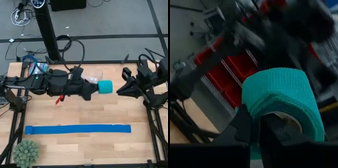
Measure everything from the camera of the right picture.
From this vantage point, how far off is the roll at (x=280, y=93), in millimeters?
88 millimeters
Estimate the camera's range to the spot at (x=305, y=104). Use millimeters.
90 millimeters
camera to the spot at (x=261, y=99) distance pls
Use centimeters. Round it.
9 centimeters
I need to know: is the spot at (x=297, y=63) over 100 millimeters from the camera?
yep
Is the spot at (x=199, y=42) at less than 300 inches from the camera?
yep
